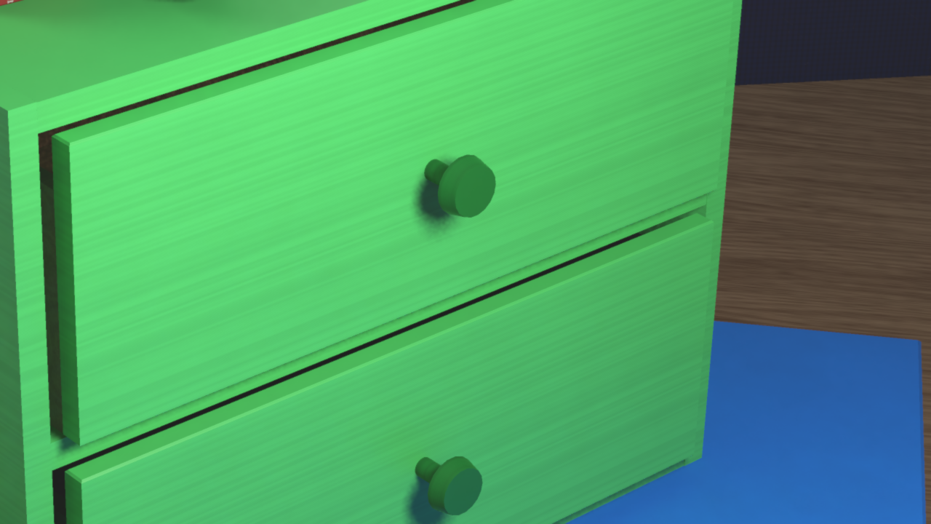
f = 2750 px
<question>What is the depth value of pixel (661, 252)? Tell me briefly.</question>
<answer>Measured from the camera, pixel (661, 252) is 1.347 m away.</answer>
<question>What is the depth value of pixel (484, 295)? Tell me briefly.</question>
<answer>Measured from the camera, pixel (484, 295) is 1.506 m away.</answer>
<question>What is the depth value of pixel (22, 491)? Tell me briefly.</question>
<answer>Measured from the camera, pixel (22, 491) is 1.134 m away.</answer>
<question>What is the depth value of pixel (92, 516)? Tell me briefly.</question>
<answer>Measured from the camera, pixel (92, 516) is 1.147 m away.</answer>
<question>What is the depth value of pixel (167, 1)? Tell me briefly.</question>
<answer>Measured from the camera, pixel (167, 1) is 1.154 m away.</answer>
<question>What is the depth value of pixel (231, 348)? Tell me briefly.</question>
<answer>Measured from the camera, pixel (231, 348) is 1.166 m away.</answer>
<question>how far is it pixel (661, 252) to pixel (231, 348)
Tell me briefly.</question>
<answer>A string stretched from pixel (661, 252) to pixel (231, 348) would measure 0.269 m.</answer>
